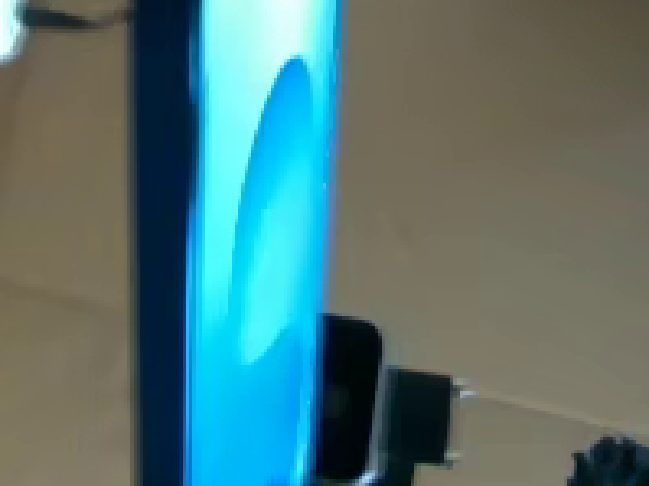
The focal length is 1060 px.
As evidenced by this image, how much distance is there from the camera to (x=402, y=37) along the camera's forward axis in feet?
3.33

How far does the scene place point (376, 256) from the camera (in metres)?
0.99

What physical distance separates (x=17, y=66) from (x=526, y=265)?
1.597 ft

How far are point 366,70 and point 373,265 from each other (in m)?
0.18

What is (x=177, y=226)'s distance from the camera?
0.12 meters

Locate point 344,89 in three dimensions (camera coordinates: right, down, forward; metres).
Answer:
(0.016, -0.143, 1.007)

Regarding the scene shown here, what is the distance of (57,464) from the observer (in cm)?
93.5

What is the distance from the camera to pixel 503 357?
99.6 cm

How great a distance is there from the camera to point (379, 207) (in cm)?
99.9

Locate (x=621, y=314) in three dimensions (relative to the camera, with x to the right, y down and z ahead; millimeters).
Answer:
(246, 58, 1010)

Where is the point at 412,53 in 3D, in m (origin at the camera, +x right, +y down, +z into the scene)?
(0.078, -0.176, 1.016)

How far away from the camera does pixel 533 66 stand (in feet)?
3.37

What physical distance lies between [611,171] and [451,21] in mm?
192

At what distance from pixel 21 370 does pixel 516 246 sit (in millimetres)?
454

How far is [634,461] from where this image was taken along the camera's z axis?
9.7 centimetres

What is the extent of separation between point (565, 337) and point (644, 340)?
64mm

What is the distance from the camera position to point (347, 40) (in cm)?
101.1

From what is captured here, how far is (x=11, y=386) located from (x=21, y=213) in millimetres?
156
